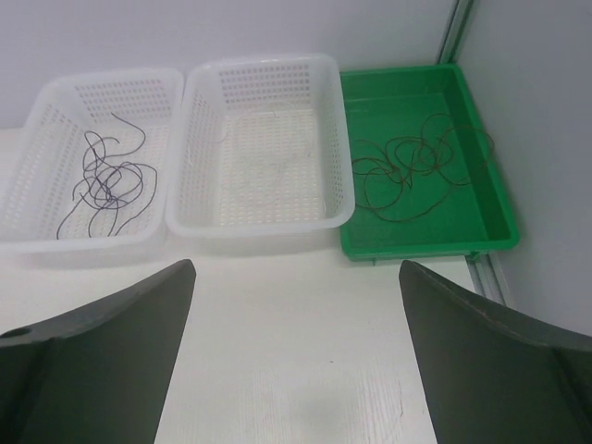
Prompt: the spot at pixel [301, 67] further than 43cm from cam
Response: Yes.

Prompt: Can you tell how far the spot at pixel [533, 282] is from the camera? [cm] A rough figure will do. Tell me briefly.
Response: The camera sees the spot at pixel [533, 282] at a depth of 50cm.

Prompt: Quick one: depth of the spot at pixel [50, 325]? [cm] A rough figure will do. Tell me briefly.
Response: Relative to the camera, the spot at pixel [50, 325] sits at a depth of 8cm.

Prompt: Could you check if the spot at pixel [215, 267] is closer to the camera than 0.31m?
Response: No.

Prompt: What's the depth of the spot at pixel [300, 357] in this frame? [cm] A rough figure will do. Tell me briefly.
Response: The spot at pixel [300, 357] lies at roughly 50cm from the camera.

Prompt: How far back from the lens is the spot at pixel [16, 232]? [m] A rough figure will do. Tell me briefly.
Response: Looking through the camera, the spot at pixel [16, 232] is about 0.55m away.

